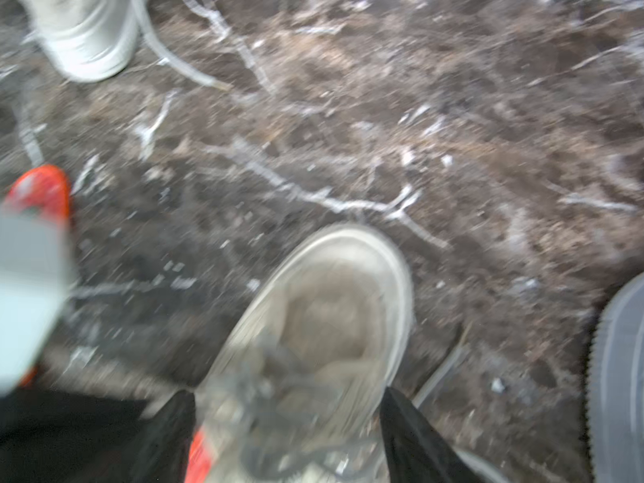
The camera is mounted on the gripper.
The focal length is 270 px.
Query: Would the gripper have to move left or right to meet the shoe at (85, 31)?
Result: left
Query: Up or down from the gripper's aim in the wrist cam: how far to the shoe at (85, 31) (m)? Just the number. Count up as positive.
Result: +0.143
Query: How far forward until the jaws are level with the shoe at (85, 31) (m)? Just the number.
Result: 0.239
